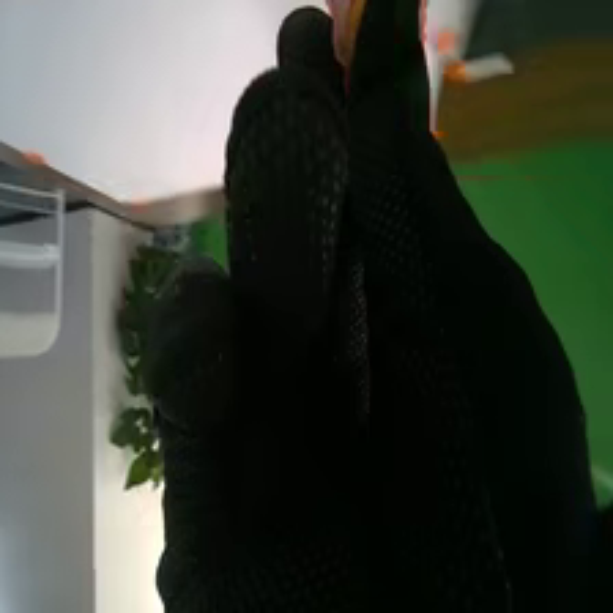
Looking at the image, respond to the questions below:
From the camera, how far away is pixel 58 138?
0.219m

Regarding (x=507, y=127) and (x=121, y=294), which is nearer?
(x=507, y=127)

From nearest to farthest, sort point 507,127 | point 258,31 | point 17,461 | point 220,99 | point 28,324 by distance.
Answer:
point 258,31 → point 220,99 → point 507,127 → point 28,324 → point 17,461

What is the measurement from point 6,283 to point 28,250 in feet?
0.539

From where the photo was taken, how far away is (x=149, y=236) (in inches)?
113.34

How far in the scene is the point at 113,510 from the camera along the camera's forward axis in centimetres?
272.4

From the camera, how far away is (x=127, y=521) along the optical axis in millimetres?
2838

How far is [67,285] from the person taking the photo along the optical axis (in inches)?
100.90

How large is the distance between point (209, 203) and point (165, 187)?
0.157ft

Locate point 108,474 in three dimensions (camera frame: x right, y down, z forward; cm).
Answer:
(-177.0, 84.2, 269.4)

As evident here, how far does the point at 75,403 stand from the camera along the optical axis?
8.414ft

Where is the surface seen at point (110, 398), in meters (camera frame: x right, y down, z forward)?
(-1.769, 0.469, 2.732)

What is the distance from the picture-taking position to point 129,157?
0.247 m

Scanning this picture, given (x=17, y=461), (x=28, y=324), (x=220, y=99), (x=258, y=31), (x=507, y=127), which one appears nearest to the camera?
(x=258, y=31)

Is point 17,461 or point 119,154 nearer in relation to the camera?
point 119,154

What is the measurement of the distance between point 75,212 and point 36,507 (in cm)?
142.7

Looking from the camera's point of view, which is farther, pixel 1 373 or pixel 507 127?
pixel 1 373

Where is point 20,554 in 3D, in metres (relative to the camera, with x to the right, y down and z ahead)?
(-2.420, 1.176, 2.578)

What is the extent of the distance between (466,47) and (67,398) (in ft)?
10.623

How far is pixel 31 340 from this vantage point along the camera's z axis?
2077 mm

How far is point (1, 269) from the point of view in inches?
76.86

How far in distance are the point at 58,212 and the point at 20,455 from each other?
1291 millimetres
